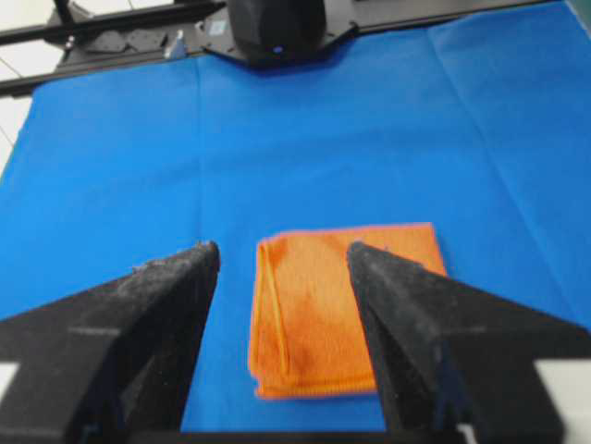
<question>Where along the depth axis is the surface at <101, 55>, counting from the camera? Answer in a sentence.</question>
<answer>The depth is 31.9 inches.</answer>
<question>Is the gap between the camera and the surface at <101, 136> smaller than 40 inches? Return a boolean.</question>
<answer>True</answer>
<question>What distance separates the surface at <101, 55> from the surface at <241, 66>? Tell me briefly.</question>
<answer>Close to 8.2 inches.</answer>
<question>What is the depth value of the surface at <459, 98>? Answer in a sentence.</question>
<answer>That's 25.1 inches.</answer>
<question>dist the surface at <229, 129> to the surface at <388, 74>? Tell me briefly.</question>
<answer>Estimated: 7.7 inches.</answer>
<question>The surface at <138, 209> nearer to the lens than the surface at <388, 74>? Return a boolean.</question>
<answer>True</answer>
<question>How far is the surface at <138, 209> from the surface at <459, 98>? Tell me briefly.</question>
<answer>About 13.8 inches apart.</answer>
<question>What's the camera's distance to the surface at <229, 129>? Tell me briefly.</question>
<answer>Roughly 25.5 inches.</answer>
